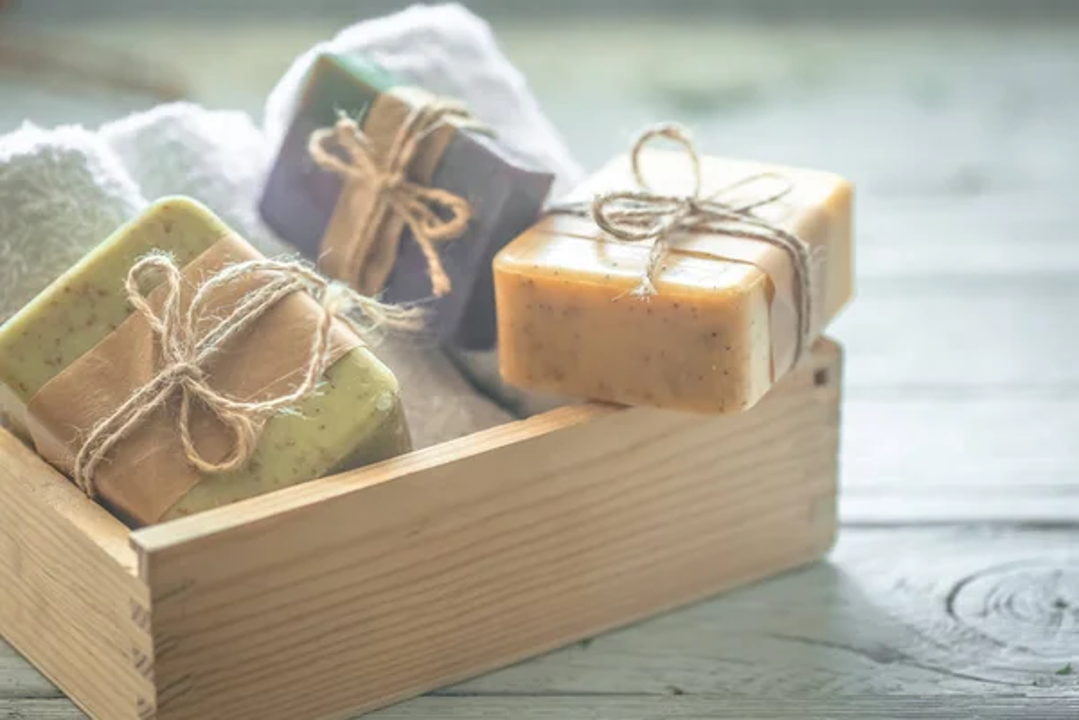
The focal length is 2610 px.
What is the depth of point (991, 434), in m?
0.714
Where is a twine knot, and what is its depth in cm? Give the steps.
Location: (211, 341)
Edge pixels: (78, 452), (344, 287)
Size in the image = √((344 − 78)² + (452 − 287)²) = 313 px
Actual size ≈ 6.7 cm
Depth = focal length × actual size / size in the image = 2610 × 6.7 / 313 = 55.9 cm
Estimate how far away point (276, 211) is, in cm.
65.8
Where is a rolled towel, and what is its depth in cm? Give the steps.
Location: (200, 162)
Edge pixels: (123, 117), (288, 249)
Size in the image = √((288 − 123)² + (249 − 117)²) = 211 px
Actual size ≈ 5.4 cm
Depth = focal length × actual size / size in the image = 2610 × 5.4 / 211 = 66.8 cm
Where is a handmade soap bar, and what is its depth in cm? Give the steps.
Location: (689, 305)
Edge pixels: (499, 341), (847, 243)
Size in the image = √((847 − 499)² + (341 − 243)²) = 362 px
Actual size ≈ 8.1 cm
Depth = focal length × actual size / size in the image = 2610 × 8.1 / 362 = 58.4 cm
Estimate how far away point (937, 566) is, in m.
0.645
